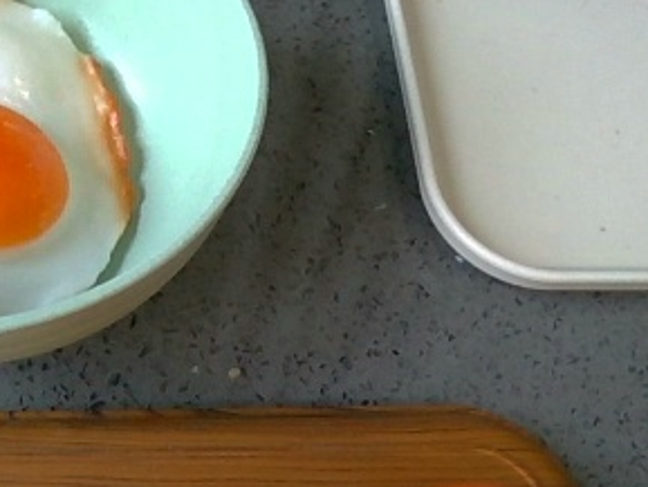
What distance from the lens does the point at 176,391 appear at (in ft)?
0.687

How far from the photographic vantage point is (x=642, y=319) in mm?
250

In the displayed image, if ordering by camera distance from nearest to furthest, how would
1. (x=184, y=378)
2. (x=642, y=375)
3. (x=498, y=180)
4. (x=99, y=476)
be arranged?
(x=99, y=476) < (x=184, y=378) < (x=642, y=375) < (x=498, y=180)

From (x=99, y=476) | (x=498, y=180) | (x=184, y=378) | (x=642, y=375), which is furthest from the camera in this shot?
(x=498, y=180)

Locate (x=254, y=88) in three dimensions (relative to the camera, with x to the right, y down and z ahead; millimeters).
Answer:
(-15, -32, 193)

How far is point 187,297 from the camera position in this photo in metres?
0.223

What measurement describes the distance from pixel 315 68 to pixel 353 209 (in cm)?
5.0

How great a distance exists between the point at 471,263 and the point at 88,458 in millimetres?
116

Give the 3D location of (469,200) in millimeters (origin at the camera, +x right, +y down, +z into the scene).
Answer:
(41, -12, 259)

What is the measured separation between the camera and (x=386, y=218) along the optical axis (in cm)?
24.9

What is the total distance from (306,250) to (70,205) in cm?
6.2

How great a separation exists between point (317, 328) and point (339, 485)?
0.045m

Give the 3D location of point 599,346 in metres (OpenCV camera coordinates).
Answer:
(0.075, 0.028, 0.242)

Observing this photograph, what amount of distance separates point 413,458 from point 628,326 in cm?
8.3

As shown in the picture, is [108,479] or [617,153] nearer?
[108,479]

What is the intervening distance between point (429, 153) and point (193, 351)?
86 mm

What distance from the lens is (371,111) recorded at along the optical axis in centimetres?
26.8

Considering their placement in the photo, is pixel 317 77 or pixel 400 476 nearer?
pixel 400 476

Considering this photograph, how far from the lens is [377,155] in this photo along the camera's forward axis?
26.0 centimetres

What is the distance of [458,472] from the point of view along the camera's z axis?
20.2 centimetres

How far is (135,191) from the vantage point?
0.226 metres

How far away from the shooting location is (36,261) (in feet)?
0.656

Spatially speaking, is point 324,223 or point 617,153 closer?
point 324,223
